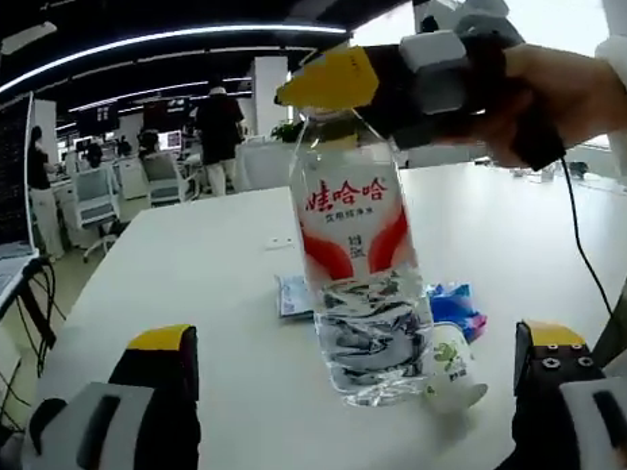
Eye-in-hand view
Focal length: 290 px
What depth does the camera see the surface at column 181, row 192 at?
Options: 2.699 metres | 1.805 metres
2.699 metres
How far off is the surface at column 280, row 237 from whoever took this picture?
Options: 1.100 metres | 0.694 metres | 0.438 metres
0.694 metres
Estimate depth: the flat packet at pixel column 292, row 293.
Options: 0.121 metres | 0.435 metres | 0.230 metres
0.435 metres
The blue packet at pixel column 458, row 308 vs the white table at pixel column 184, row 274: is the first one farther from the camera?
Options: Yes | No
No
